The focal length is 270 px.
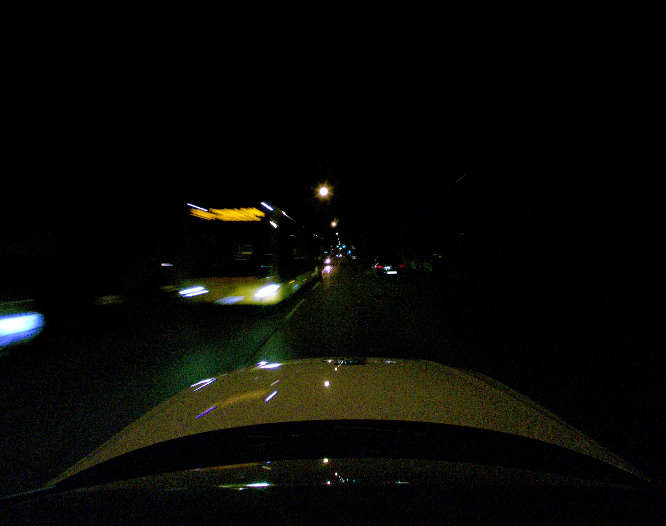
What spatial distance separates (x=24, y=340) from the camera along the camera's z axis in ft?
15.2

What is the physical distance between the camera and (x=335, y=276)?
20.4 meters

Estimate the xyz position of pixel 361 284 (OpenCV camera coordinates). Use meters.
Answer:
(1.52, 1.09, 14.49)

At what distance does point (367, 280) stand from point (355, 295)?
5.86 m

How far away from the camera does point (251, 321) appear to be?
681 centimetres

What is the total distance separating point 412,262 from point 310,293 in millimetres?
14047

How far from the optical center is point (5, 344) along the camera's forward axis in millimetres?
4330

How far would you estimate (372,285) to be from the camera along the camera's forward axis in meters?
13.5

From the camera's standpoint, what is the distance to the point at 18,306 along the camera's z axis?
4502 millimetres

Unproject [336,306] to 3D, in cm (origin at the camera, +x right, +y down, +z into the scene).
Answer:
(13, 129, 839)

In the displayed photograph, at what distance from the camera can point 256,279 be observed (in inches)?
307

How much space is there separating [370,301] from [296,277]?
3033mm

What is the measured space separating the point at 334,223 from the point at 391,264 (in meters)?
44.7

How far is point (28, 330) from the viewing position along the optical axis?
4626mm

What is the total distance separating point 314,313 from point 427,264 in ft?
44.1

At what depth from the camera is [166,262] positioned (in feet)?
45.0

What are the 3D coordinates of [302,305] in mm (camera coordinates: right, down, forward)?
(-926, 1289, 8534)
